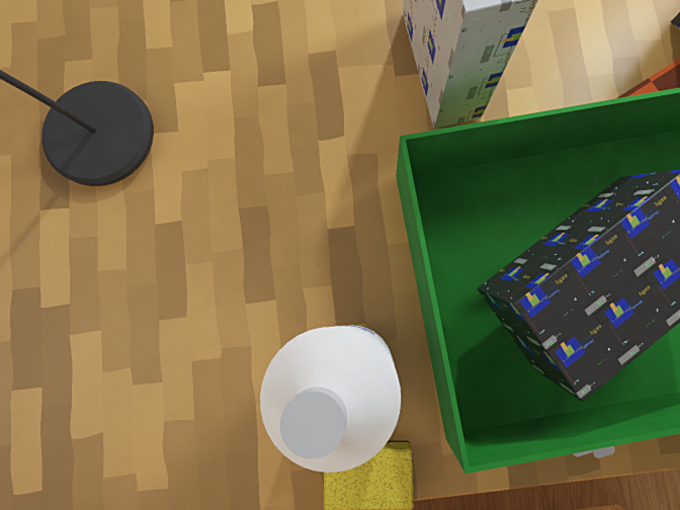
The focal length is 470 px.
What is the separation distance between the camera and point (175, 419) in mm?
535

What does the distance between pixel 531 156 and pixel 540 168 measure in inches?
0.70

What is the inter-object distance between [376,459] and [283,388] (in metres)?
0.257

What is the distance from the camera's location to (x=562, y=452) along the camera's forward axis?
0.381 meters

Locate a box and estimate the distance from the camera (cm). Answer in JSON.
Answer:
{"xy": [613, 278], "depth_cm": 38.8}

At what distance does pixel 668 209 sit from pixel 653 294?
0.075 m

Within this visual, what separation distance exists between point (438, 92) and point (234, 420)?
1.365ft

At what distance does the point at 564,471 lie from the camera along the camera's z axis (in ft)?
1.607

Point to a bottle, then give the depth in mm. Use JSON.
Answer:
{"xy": [331, 398], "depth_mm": 220}

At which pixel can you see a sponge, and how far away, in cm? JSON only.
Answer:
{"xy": [373, 482], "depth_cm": 47.1}

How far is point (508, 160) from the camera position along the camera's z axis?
1.767 ft

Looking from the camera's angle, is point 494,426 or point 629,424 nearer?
point 629,424

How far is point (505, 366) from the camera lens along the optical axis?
50.6cm

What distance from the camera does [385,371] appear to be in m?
0.285

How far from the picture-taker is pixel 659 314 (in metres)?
0.393

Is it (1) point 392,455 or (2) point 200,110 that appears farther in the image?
(2) point 200,110

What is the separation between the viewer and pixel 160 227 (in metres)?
0.568

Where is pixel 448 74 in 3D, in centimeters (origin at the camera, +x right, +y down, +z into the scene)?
(10.2, -16.8, 43.3)

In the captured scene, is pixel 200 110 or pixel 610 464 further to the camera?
pixel 200 110

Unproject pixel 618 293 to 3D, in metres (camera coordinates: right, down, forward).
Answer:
(0.241, 0.034, 0.389)
